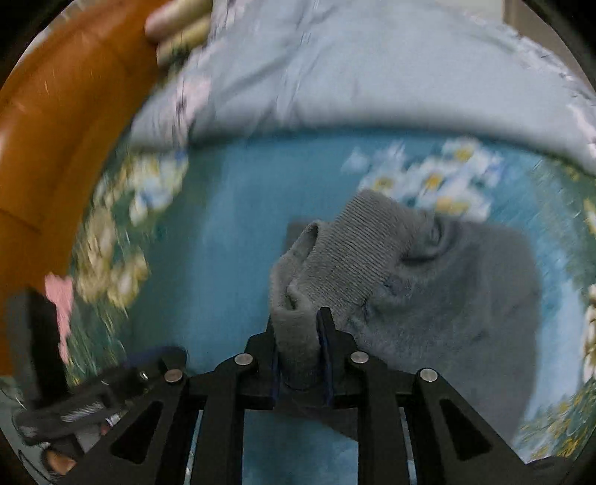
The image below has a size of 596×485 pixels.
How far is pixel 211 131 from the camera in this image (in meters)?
0.297

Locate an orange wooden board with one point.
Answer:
(56, 130)

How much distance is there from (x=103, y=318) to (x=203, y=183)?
30.4 cm

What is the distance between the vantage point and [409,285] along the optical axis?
143 millimetres

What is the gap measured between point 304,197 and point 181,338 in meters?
0.221

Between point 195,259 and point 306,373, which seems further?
point 195,259

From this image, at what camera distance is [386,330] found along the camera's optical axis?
14.6 centimetres

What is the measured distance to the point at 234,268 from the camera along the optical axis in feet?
0.814

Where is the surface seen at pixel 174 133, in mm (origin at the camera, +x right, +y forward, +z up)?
(-208, 309, 212)

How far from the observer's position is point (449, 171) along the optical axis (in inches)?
8.30

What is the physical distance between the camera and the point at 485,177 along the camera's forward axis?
19.4cm

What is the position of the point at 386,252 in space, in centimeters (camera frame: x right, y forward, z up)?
(5.4, 13.3, 0.4)

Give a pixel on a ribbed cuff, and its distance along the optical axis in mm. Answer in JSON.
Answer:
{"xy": [357, 246], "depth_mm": 132}

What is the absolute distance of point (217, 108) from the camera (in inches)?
10.55

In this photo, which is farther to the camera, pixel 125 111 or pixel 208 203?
pixel 125 111

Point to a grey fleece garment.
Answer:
(454, 298)

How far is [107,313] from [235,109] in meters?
0.394

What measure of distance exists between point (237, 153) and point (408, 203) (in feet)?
0.797

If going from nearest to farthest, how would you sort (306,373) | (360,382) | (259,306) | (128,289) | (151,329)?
(360,382), (306,373), (259,306), (151,329), (128,289)

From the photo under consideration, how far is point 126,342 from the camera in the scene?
265mm
